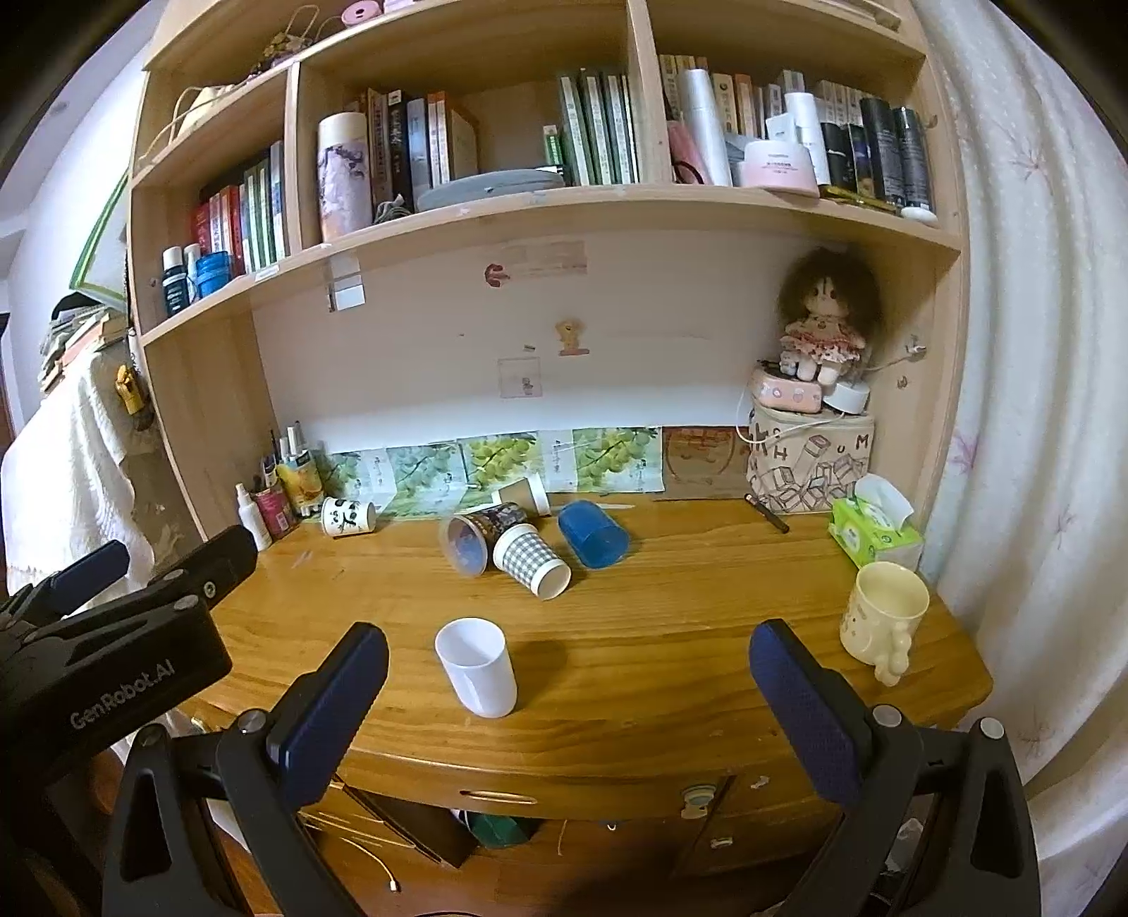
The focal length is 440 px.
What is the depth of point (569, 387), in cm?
72.1
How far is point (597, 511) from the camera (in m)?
0.600
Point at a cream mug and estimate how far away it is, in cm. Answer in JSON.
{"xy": [894, 622], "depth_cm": 32.3}
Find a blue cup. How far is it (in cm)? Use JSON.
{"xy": [597, 539], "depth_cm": 56.2}
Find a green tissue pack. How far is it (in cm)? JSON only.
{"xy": [863, 530], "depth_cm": 48.0}
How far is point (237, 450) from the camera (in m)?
0.656
